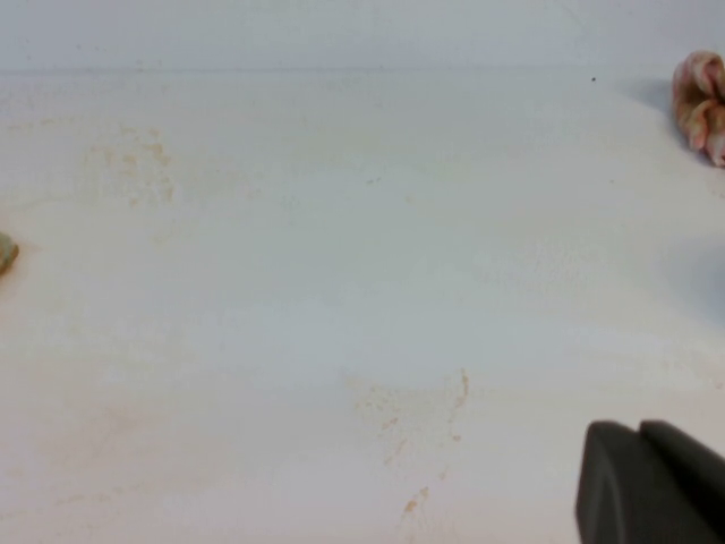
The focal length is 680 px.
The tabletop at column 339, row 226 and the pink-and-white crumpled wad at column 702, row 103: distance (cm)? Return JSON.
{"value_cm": 22.8}

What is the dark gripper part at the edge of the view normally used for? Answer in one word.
Grasping

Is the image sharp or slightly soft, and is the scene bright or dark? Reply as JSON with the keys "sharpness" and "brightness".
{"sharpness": "slightly soft", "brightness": "bright"}

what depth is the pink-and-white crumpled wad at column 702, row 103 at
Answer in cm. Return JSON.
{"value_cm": 39.4}

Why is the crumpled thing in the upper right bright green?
It isn't bright green; it is a mix of pinkish red and pale cream.

